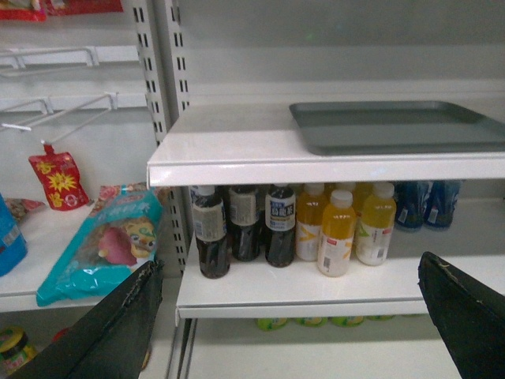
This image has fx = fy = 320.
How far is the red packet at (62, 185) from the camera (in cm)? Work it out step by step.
True size ~ 17.1 cm
Edges: (44, 144), (73, 208)
Size in the image = sqrt((73 - 44)**2 + (208 - 144)**2) = 70 px
Depth = focal length * true size / size in the image = 320 * 17.1 / 70 = 78.2 cm
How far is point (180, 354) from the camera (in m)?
0.814
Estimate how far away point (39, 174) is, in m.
0.767
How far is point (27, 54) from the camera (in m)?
0.659
